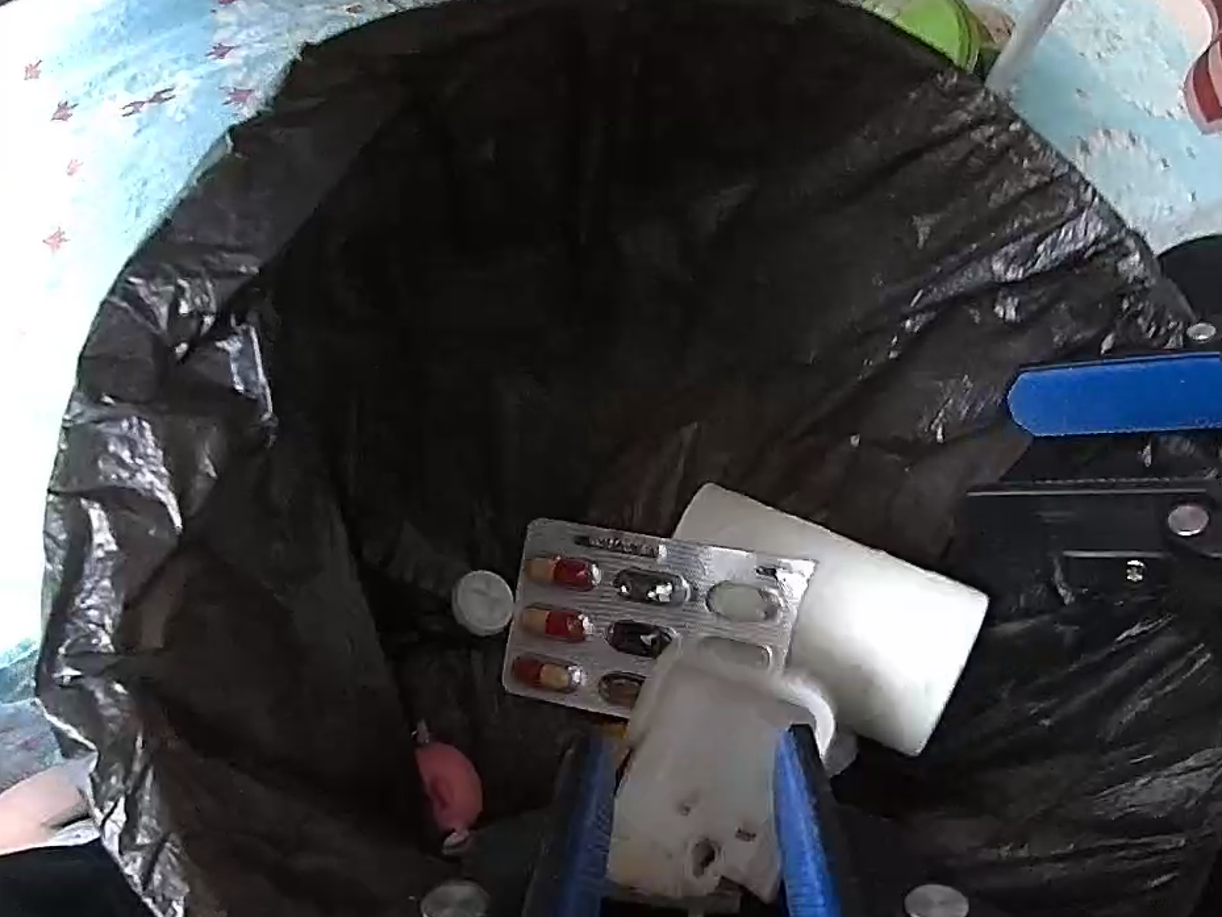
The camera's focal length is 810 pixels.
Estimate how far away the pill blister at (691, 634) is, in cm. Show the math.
True size ≈ 8.5 cm
Edge pixels: (516, 607), (787, 649)
Apparent size = √((787 - 516)² + (649 - 607)²) = 274 px
Depth = focal length · true size / apparent size = 810 · 8.5 / 274 = 25.1 cm
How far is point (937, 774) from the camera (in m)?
0.225
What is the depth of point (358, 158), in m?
0.106
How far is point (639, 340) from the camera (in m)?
0.248
